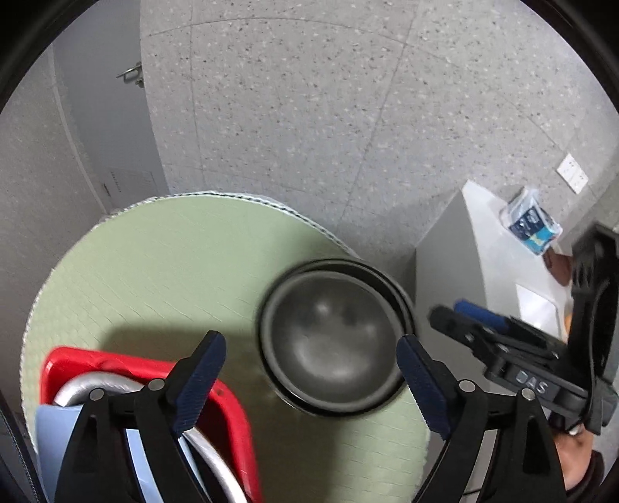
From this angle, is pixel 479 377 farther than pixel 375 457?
Yes

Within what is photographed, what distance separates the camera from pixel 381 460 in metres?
0.23

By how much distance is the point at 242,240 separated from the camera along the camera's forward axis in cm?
32.1

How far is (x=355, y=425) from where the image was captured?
24.7cm

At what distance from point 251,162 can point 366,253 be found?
66.3cm

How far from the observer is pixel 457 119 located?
1.778 ft

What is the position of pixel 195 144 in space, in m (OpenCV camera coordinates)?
(-0.461, -0.474, 0.818)

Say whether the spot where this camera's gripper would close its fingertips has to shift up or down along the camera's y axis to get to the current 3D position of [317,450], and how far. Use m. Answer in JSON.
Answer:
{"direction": "down", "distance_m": 0.188}

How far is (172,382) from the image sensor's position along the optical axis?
2.80 inches

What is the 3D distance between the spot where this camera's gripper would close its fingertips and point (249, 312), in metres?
0.17

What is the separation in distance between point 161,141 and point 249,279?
3.104 feet

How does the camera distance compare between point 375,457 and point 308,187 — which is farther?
point 308,187

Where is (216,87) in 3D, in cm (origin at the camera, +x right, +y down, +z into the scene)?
(-31.4, -58.2, 61.0)

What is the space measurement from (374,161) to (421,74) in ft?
1.15

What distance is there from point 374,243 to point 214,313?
910 mm

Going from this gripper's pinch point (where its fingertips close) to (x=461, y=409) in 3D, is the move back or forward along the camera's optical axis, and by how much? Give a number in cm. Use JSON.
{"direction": "back", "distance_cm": 6.9}

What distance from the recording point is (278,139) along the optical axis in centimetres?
75.8

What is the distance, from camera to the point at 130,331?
0.773 feet

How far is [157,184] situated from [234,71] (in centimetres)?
76.7

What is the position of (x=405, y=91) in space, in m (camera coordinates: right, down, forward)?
(0.271, -0.489, 0.529)

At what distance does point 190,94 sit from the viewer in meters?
0.63

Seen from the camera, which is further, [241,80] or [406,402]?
[241,80]

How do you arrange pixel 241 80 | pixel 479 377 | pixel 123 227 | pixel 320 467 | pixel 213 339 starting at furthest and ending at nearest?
pixel 241 80, pixel 479 377, pixel 123 227, pixel 320 467, pixel 213 339

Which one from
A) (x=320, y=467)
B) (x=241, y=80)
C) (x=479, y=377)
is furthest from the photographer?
(x=241, y=80)

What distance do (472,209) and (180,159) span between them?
116.1 centimetres

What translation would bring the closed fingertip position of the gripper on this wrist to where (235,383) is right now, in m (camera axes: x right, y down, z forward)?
(-0.086, 0.104, 0.115)

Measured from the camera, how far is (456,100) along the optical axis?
49.4cm
